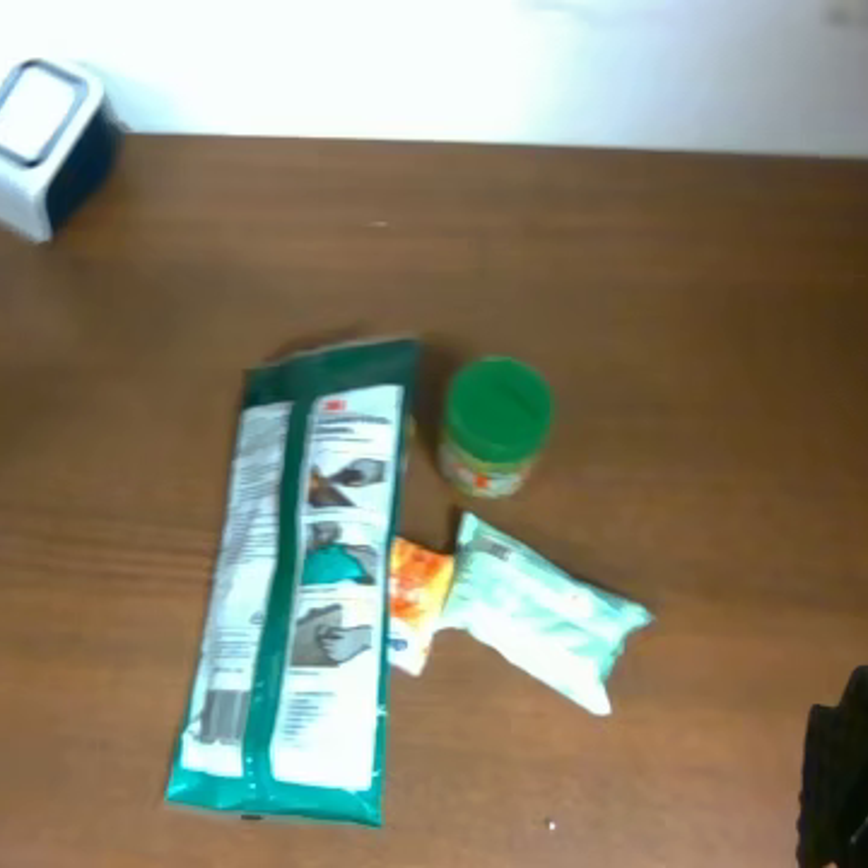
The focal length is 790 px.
Input: With y measured downward from the top of the image, whose center has the higher y number, the orange packet near column 418, row 567 or the green packet near column 278, row 751?
A. the green packet
B. the orange packet
Output: A
Input: If I put my fingers on the right side of the green packet near column 278, row 751, from the camera's view, are they between the green packet near column 278, row 751 and the orange packet near column 418, row 567?
A. yes
B. no
Output: A
Input: From the camera's view, which side of the orange packet near column 418, row 567 should you push, left or right, to slide it away from the green packet near column 278, row 751?
A. right
B. left
Output: B
Input: If the picture loses rows of pixels from its top, does the green packet near column 278, row 751 outlast the ribbed green plastic lid?
A. yes
B. no
Output: A
